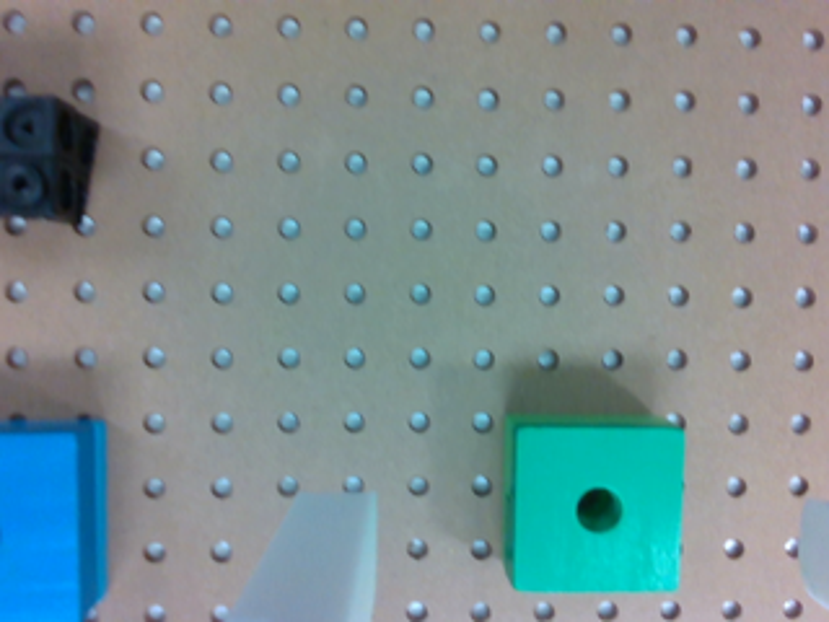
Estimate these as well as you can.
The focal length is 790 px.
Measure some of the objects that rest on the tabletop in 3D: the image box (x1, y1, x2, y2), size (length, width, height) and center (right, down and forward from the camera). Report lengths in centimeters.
green cube: [505, 415, 684, 591], [6.2, 6.0, 3.2], [6.3, 6.8, 29.9] cm

